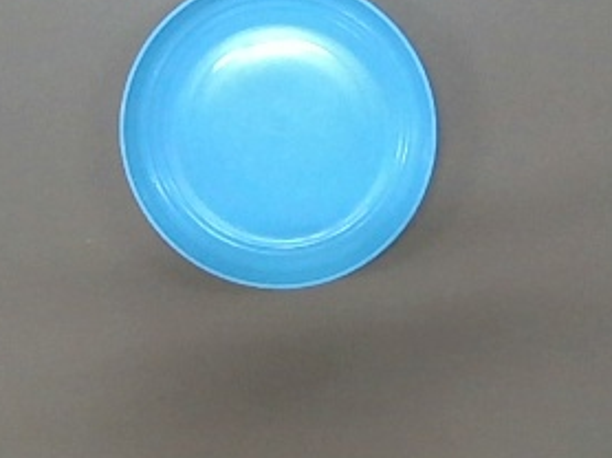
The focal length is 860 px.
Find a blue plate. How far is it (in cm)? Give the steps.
Position in the image: (280, 124)
Endpoints: (122, 131), (434, 131)
Apparent span = 434 − 122 = 312 px
Physical span ≈ 19.5 cm
Distance = focal length × physical span / apparent span = 860 × 19.5 / 312 = 53.8 cm
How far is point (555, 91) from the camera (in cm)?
54.6
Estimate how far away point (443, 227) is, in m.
0.563
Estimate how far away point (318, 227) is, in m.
0.556
